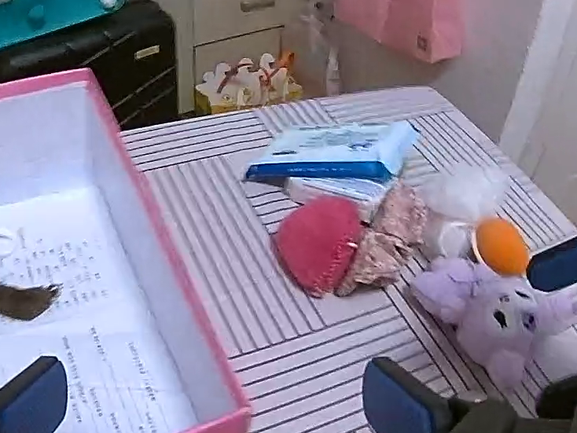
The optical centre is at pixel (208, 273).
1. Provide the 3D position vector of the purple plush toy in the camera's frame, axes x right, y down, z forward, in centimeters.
[19.1, 5.7, 34.7]
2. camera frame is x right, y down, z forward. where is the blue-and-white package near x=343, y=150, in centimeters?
[10.5, -6.1, 44.1]
